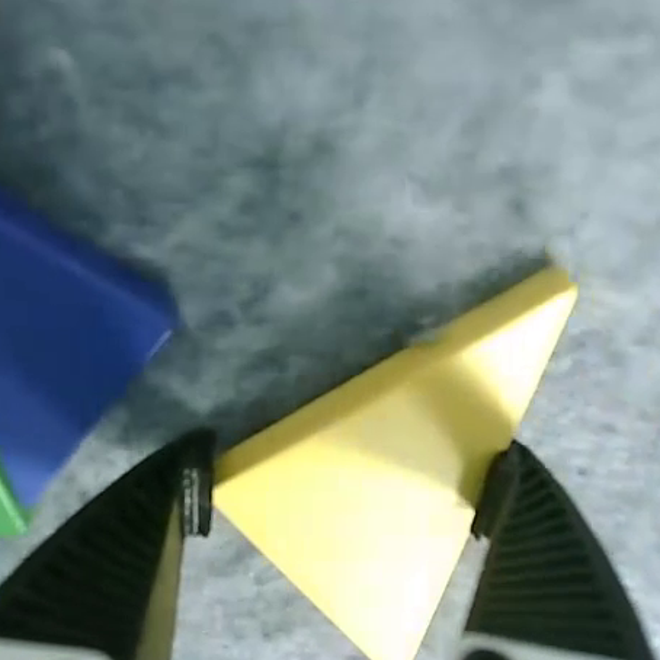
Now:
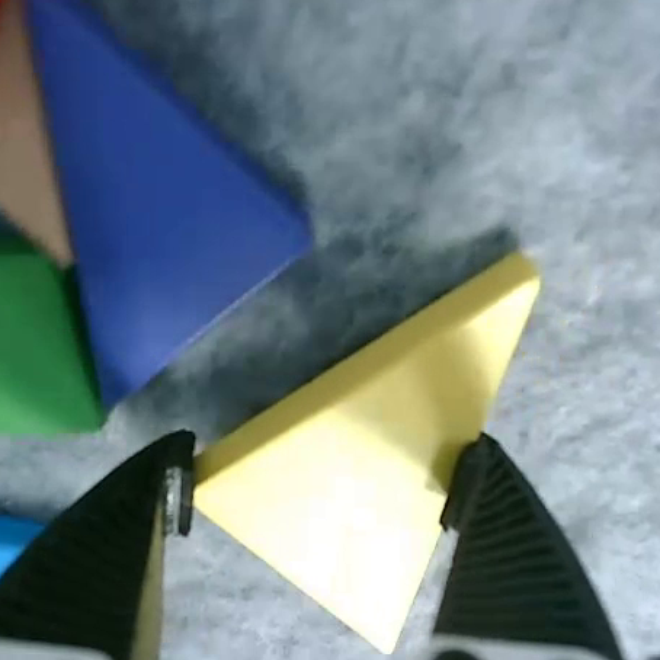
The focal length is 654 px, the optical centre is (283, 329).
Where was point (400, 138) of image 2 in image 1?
[238, 215]
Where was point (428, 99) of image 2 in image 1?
[253, 174]
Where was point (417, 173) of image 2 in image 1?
[265, 244]
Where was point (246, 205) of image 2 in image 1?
[98, 300]
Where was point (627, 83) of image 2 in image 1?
[434, 131]
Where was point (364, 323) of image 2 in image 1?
[255, 389]
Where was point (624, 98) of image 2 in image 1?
[435, 144]
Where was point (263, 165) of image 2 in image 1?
[120, 258]
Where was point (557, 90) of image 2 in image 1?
[370, 149]
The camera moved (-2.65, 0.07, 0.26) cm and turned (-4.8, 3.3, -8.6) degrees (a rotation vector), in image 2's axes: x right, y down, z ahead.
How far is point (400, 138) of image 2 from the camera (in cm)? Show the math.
Match in image 1: (238, 215)
Lens distortion: small
Corrected for the turn = (238, 215) rotated by (4.8, -3.3, 8.6) degrees = (221, 149)
Disparity in x = 221 - 400 = -179 px
Pixels from centre = 221 - 283 = -62 px
Depth = (focal length · move right - pixels from centre · move ahead) / disparity = (654 · (-2.65) - (-62) · 0.26) / (-179) = (-1733.1 - (-16.12)) / (-179) = -1716.98 / (-179) = 9.6 cm
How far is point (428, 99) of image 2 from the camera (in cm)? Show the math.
Match in image 1: (253, 174)
Lens distortion: small
Corrected for the turn = (253, 174) rotated by (4.8, -3.3, 8.6) degrees = (242, 109)
Disparity in x = 242 - 428 = -186 px
Pixels from centre = 242 - 283 = -41 px
Depth = (focal length · move right - pixels from centre · move ahead) / disparity = (654 · (-2.65) - (-41) · 0.26) / (-186) = (-1733.1 - (-10.66)) / (-186) = -1722.44 / (-186) = 9.3 cm
